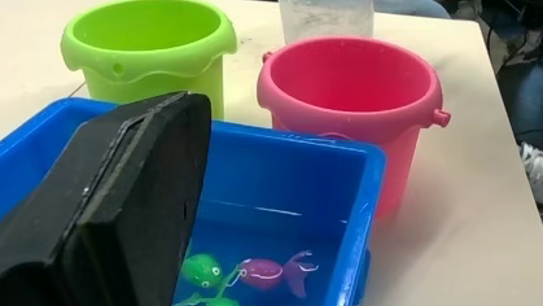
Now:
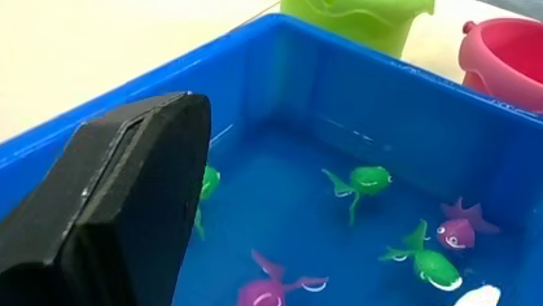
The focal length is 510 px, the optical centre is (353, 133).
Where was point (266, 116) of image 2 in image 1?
hidden
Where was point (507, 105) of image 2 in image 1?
[294, 139]
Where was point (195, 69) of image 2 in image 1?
out of view
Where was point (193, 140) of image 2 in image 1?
on the gripper
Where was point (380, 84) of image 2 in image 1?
hidden
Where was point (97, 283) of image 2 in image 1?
on the gripper
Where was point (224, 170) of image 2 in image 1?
hidden
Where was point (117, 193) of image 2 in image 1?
on the gripper
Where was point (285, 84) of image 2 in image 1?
hidden
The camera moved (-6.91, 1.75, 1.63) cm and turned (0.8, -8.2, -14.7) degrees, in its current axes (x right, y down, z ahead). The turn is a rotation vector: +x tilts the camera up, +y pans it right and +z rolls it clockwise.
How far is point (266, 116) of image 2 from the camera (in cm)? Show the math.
In image 1: hidden, so can't triangulate
Estimated depth ≈ 30.4 cm
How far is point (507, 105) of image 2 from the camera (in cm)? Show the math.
In image 1: (294, 139)
Lens distortion: small
With the camera's turn undone = (294, 139) rotated by (-0.8, 8.2, 14.7) degrees = (366, 140)
Disparity in x = 366 - 507 = -141 px
Pixels from centre = 366 - 353 = 13 px
Depth = (focal length * move right - pixels from centre * move ahead) / disparity = (510 * (-6.91) - 13 * 1.63) / (-141) = (-3524.1 - 21.19) / (-141) = -3545.29 / (-141) = 25.1 cm
